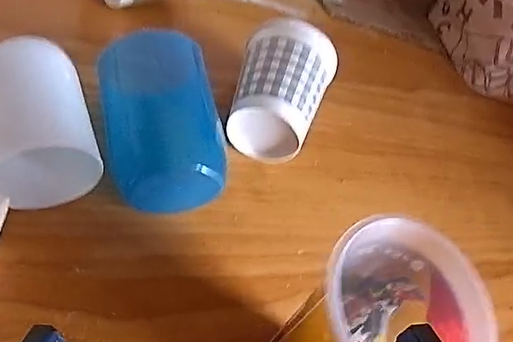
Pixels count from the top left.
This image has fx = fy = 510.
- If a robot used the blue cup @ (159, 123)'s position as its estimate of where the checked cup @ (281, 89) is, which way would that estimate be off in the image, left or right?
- left
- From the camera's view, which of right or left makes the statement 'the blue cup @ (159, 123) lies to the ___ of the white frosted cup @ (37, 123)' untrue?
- left
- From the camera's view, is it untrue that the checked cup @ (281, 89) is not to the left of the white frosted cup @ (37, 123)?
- no
